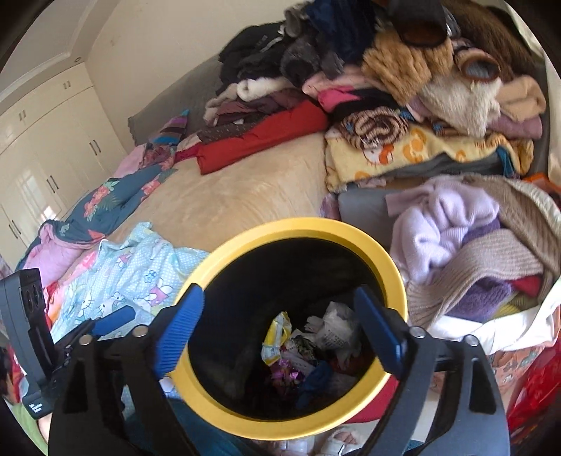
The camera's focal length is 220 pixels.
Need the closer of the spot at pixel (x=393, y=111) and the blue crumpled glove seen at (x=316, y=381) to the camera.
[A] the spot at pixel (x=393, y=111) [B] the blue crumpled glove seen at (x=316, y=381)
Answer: B
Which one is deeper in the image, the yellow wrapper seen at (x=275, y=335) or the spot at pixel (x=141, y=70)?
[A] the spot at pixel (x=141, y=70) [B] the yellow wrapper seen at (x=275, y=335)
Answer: A
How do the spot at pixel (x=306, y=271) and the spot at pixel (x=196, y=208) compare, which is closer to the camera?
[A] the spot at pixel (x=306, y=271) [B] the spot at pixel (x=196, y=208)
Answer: A
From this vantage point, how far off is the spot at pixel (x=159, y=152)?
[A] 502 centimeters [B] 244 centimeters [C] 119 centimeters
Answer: C
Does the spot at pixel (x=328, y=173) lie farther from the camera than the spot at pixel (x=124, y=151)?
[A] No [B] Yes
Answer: A
